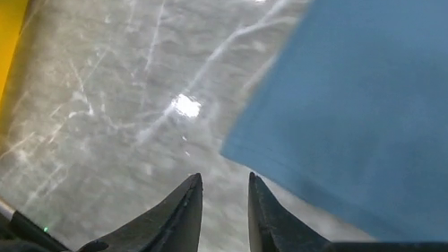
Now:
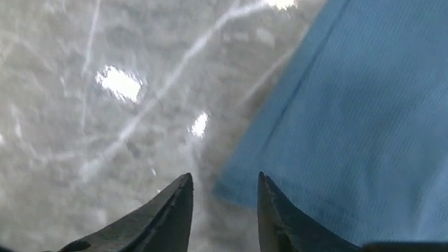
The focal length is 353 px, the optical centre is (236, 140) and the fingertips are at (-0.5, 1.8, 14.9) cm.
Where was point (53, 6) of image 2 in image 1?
[131, 28]
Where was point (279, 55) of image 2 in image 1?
[267, 58]
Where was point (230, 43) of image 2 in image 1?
[236, 51]
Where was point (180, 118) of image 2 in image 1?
[202, 101]
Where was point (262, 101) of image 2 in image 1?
[255, 89]
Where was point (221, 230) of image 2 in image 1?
[227, 182]
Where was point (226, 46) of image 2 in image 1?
[234, 52]
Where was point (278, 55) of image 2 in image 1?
[266, 58]
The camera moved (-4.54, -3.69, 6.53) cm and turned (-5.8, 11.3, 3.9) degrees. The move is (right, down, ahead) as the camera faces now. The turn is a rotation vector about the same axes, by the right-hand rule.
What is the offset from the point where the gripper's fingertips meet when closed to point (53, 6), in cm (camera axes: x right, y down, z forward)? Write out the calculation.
Match in image 1: (131, 28)
Lens distortion: small, but the point shifts too little to triangulate reliably
Depth ~ 15.4 cm
Right of the camera = (x - centre x) * depth / focal length = (53 - 236) * 15.4 / 353 = -8.0 cm
Down from the camera = (y - centre y) * depth / focal length = (6 - 140) * 15.4 / 353 = -5.8 cm
Offset = (right, down, depth) - fingertips = (-8.0, -5.8, 15.4) - (-0.5, 1.8, 14.9) = (-7.5, -7.6, 0.5) cm
Is that point where the fingertips would close? no
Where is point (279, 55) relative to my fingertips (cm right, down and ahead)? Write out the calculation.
Match in image 1: (267, 58)
Lens distortion: small
Without the rotation = (267, 58) rotated by (5.8, -11.3, -3.9) degrees = (190, 19)
Shift in x = 190 - 279 = -89 px
Pixels from centre = 190 - 236 = -46 px
Depth = (focal length * move right - pixels from centre * move ahead) / shift = (353 * (-4.54) - (-46) * 6.53) / (-89) = (-1602.62 - (-300.38)) / (-89) = -1302.24 / (-89) = 14.6 cm
Right of the camera = (x - centre x) * depth / focal length = (279 - 236) * 14.6 / 353 = 1.8 cm
Down from the camera = (y - centre y) * depth / focal length = (55 - 140) * 14.6 / 353 = -3.5 cm
Offset = (right, down, depth) - fingertips = (1.8, -3.5, 14.6) - (-0.5, 1.8, 14.9) = (2.3, -5.3, -0.3) cm
Is that point where the fingertips would close? no
